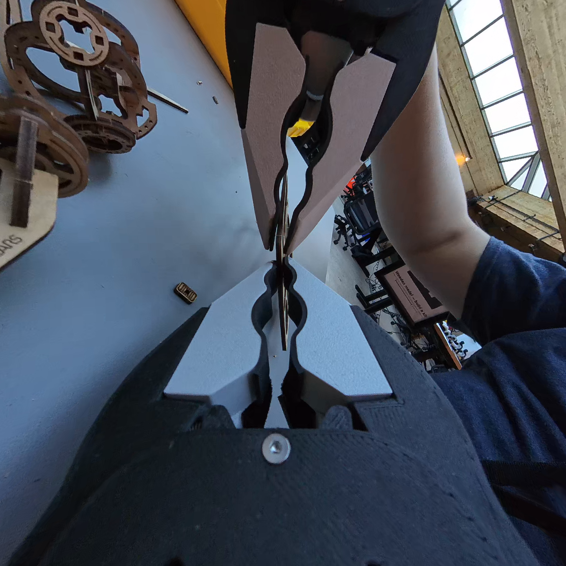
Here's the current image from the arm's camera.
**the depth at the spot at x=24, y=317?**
The spot at x=24, y=317 sits about 8.3 centimeters away.

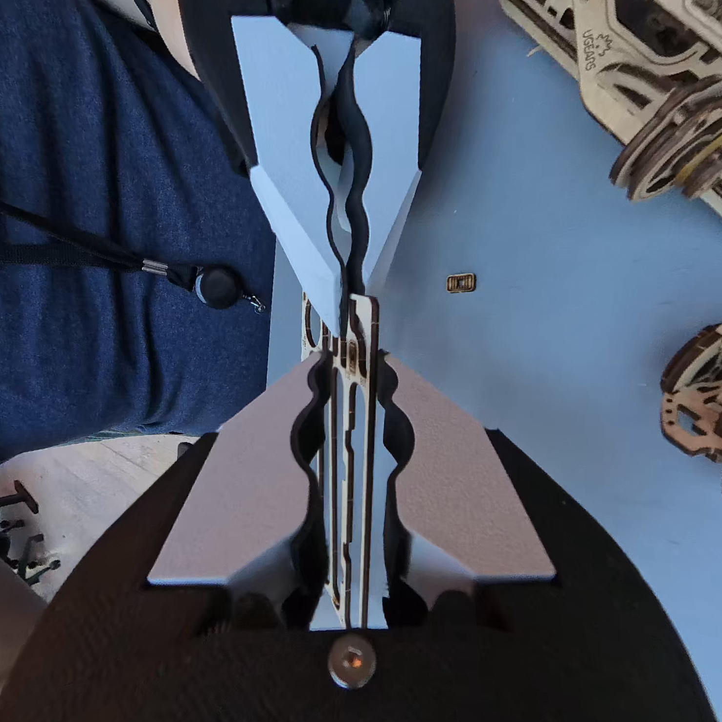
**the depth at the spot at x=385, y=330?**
The spot at x=385, y=330 sits about 20.8 centimeters away.

